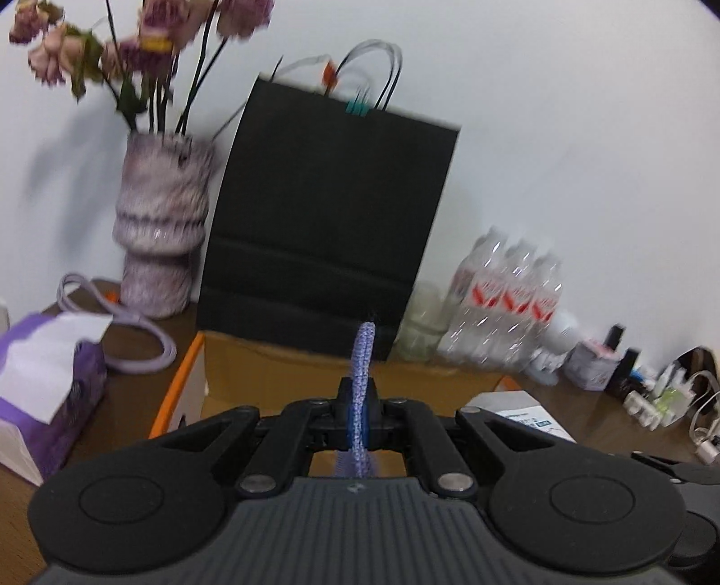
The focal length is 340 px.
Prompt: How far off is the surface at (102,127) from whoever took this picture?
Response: 38.7 cm

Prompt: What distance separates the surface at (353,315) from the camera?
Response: 41.7 cm

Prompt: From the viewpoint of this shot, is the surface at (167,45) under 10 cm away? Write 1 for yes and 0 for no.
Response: 0

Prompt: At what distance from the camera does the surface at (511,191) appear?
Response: 49.9 cm

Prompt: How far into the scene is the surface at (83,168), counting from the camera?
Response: 40.4 cm

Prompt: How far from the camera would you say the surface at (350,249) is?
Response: 39.4 cm

